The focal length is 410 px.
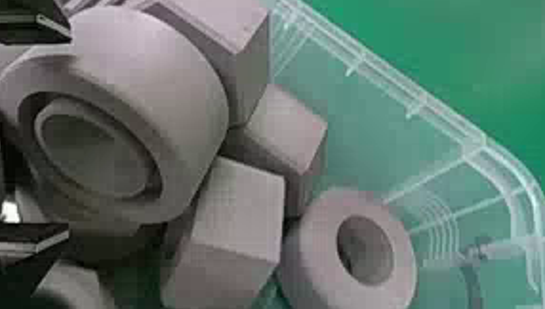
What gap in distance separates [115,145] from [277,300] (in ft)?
0.589

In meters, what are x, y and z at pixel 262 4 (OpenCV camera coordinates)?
(-0.006, -0.088, 0.237)

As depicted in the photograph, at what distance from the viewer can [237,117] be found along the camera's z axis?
239 mm

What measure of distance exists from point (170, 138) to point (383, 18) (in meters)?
0.487

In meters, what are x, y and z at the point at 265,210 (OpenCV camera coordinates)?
(-0.004, 0.031, 0.231)

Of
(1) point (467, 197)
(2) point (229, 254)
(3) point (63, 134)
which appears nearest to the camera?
(3) point (63, 134)

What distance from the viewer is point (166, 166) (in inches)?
6.81

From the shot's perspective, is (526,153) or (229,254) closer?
(229,254)

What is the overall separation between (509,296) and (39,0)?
276 millimetres

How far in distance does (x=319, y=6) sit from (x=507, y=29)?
15.31 inches

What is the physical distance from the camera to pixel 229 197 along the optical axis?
225 mm

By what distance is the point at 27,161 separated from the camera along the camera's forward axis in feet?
0.711

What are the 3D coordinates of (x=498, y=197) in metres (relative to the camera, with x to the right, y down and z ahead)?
(0.147, 0.028, 0.280)

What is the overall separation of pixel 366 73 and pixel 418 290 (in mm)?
165

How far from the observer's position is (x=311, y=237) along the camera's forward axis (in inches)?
11.04

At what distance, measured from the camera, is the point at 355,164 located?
12.32 inches

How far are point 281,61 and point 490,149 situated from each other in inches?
5.62

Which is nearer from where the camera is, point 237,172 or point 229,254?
point 229,254

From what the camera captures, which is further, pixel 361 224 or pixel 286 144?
pixel 361 224

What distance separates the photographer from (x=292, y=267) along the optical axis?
0.283 meters

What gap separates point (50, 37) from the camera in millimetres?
136

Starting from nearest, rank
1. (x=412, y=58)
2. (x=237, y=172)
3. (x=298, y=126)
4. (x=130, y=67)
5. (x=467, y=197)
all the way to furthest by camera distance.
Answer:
(x=130, y=67)
(x=237, y=172)
(x=298, y=126)
(x=467, y=197)
(x=412, y=58)

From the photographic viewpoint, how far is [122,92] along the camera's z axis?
154mm
